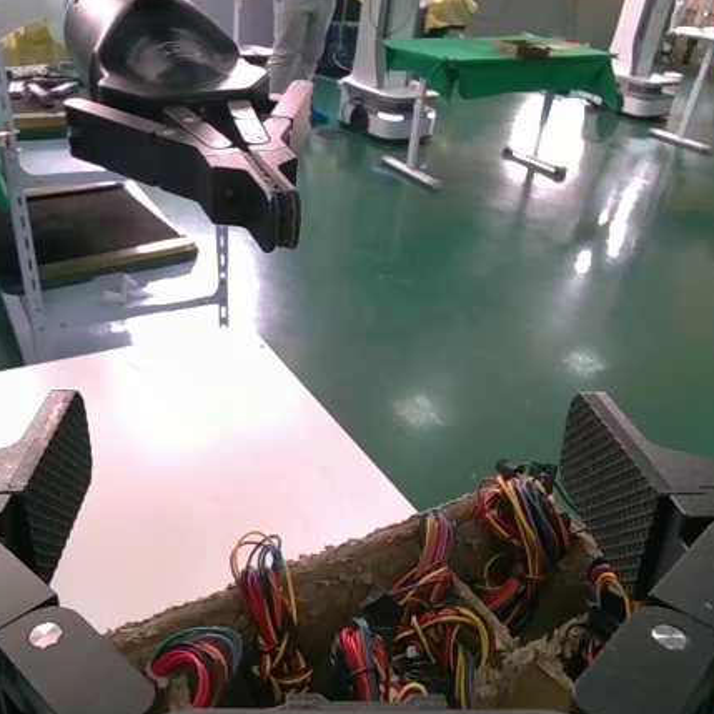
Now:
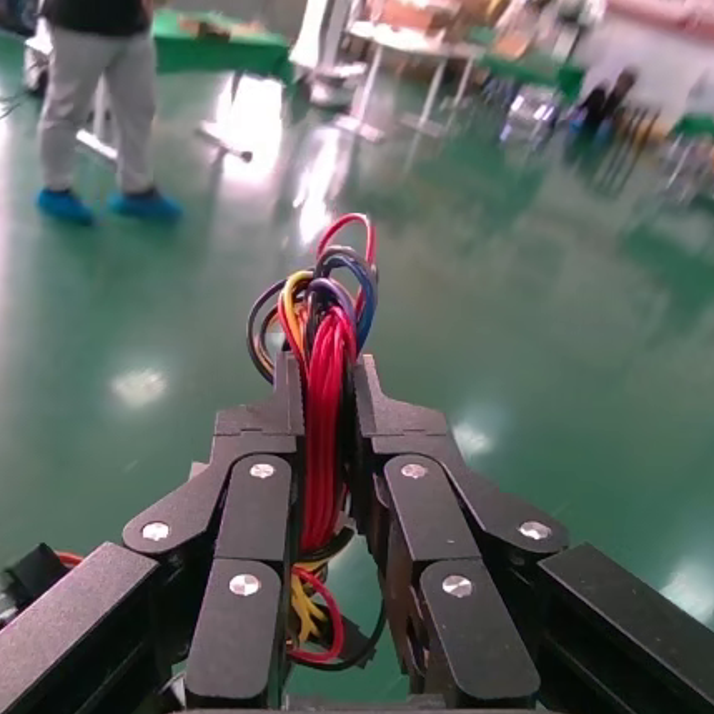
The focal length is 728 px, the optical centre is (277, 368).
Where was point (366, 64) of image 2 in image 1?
[691, 67]
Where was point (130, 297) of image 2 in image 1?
[455, 313]
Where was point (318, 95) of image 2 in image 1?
[631, 106]
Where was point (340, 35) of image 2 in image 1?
[659, 41]
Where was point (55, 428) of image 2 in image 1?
[397, 434]
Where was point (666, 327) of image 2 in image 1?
out of view
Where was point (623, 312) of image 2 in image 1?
out of view
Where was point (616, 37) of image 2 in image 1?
out of view
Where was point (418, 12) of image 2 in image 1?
out of view
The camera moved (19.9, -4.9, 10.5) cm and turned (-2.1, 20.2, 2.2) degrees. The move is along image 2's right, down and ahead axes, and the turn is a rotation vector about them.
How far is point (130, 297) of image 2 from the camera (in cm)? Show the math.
Same point in image 1: (455, 313)
Lens distortion: small
With the camera's turn undone = (455, 313) rotated by (2.1, -20.2, -2.2) degrees = (192, 286)
Shift in x = 192 − 130 = 62 px
Pixels from centre = 192 − 277 = -85 px
Depth = (focal length × move right − pixels from centre × move ahead) ÷ shift = (728 × 19.9 − (-85) × 10.5) ÷ 62 = (14487.2 − (-892.5)) ÷ 62 = 15379.7 ÷ 62 = 248.1 cm
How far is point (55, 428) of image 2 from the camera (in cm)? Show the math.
Same point in image 1: (397, 434)
Lens distortion: small
With the camera's turn undone = (397, 434) rotated by (2.1, -20.2, -2.2) degrees = (140, 407)
Shift in x = 140 − 55 = 85 px
Pixels from centre = 140 − 277 = -137 px
Depth = (focal length × move right − pixels from centre × move ahead) ÷ shift = (728 × 19.9 − (-137) × 10.5) ÷ 85 = (14487.2 − (-1438.5)) ÷ 85 = 15925.7 ÷ 85 = 187.4 cm
